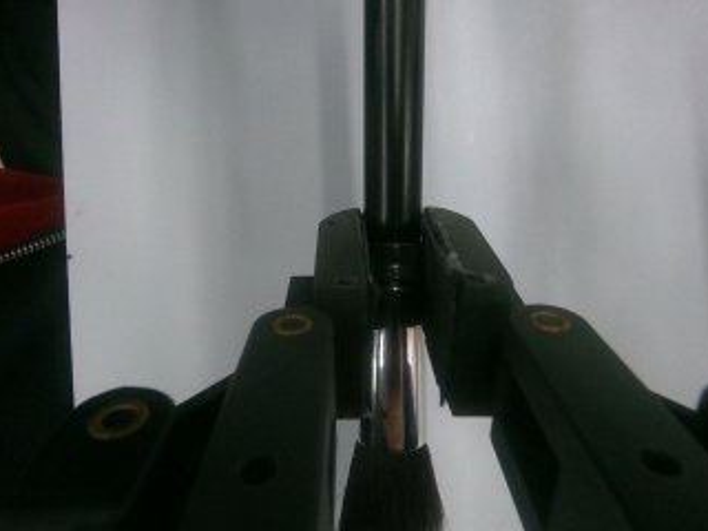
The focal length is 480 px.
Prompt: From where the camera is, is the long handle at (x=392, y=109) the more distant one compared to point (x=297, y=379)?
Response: yes

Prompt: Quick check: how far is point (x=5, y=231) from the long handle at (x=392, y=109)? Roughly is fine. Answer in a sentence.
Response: Measured point to point, point (x=5, y=231) and the long handle at (x=392, y=109) are 21 cm apart.

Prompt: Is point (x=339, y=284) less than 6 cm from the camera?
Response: no

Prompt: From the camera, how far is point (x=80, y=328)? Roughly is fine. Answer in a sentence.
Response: Point (x=80, y=328) has a depth from the camera of 21 cm.

